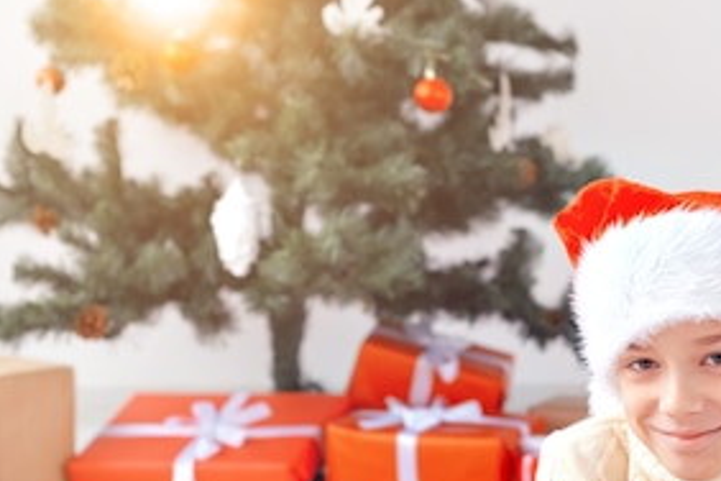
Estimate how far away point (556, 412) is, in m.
2.979
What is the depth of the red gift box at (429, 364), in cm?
295.1
